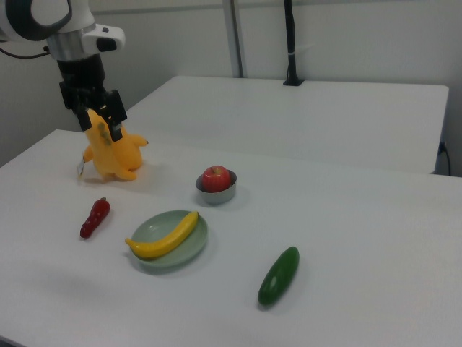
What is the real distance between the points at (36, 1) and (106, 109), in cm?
23.6
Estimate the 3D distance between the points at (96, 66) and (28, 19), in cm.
16.6
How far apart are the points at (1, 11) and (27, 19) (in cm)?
3.5
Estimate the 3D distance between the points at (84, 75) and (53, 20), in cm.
12.9
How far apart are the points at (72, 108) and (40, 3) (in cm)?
27.6
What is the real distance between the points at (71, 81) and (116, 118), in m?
0.101
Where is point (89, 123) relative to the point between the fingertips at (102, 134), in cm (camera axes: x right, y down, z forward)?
-3.2, -2.3, 2.2
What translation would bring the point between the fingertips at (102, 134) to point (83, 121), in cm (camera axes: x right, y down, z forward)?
-4.0, -2.6, 0.7
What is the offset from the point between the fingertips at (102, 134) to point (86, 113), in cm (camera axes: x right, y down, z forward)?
-3.5, -4.2, 0.8
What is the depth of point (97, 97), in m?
0.806
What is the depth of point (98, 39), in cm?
74.9
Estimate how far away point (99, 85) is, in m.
0.800
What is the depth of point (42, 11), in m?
0.644
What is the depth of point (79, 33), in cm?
73.3
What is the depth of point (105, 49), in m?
0.762
